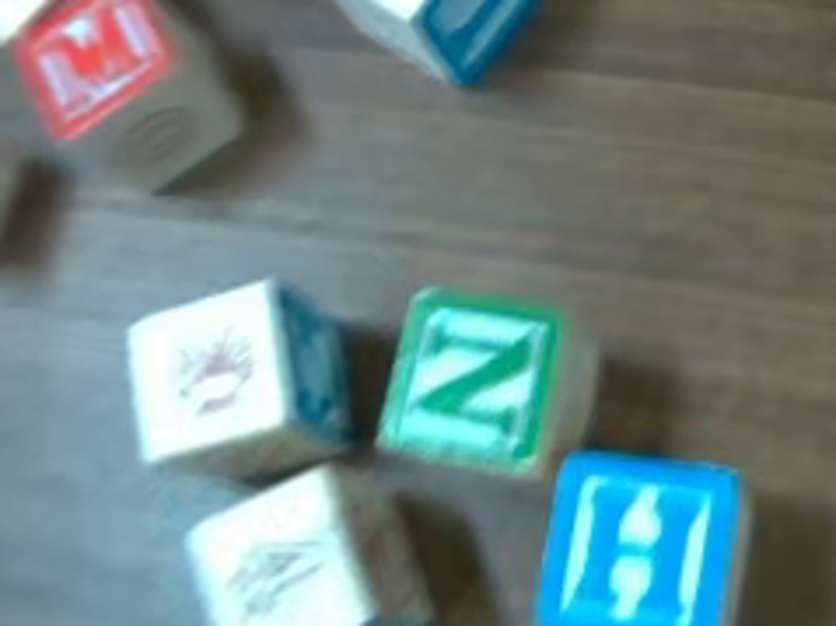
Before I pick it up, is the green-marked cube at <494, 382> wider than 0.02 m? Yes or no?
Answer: Yes
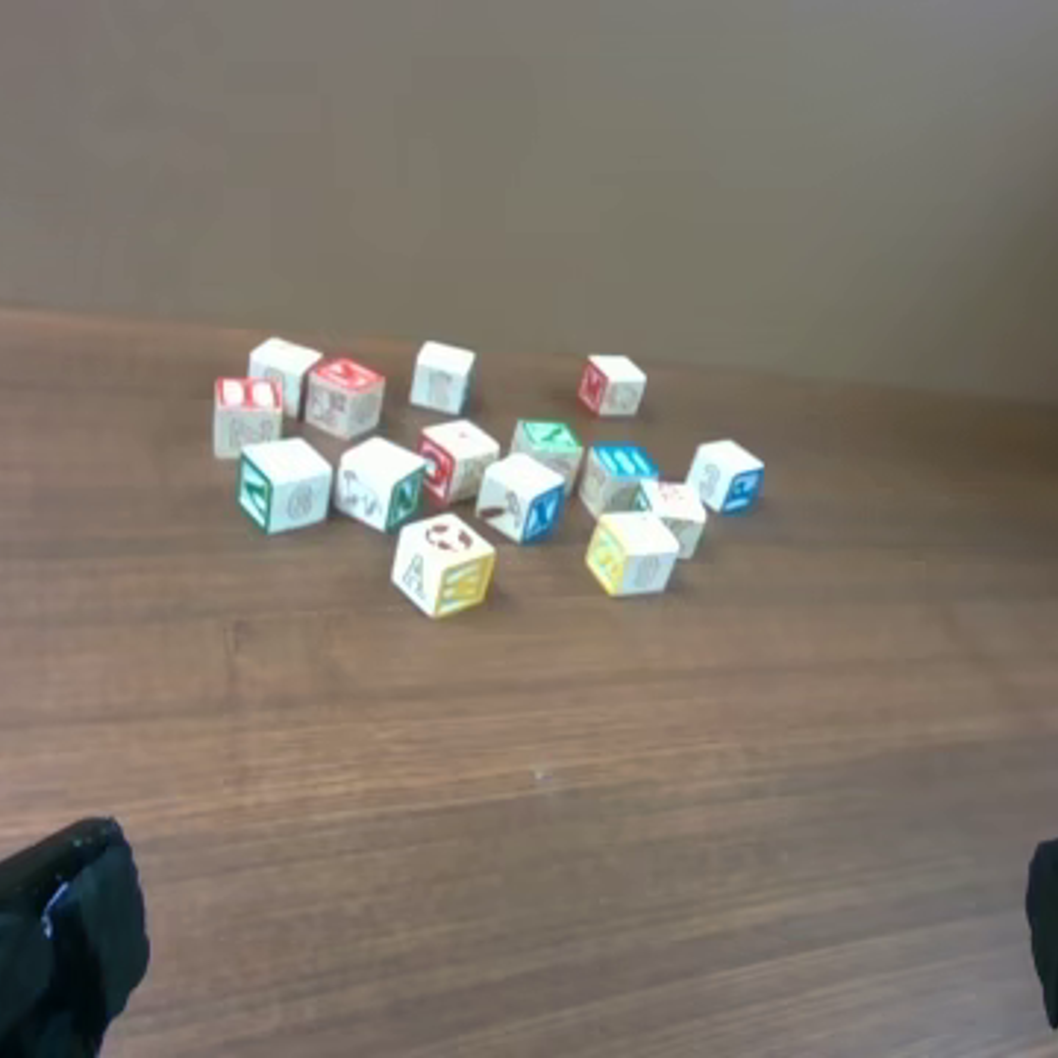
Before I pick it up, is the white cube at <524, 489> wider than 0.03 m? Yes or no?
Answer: Yes
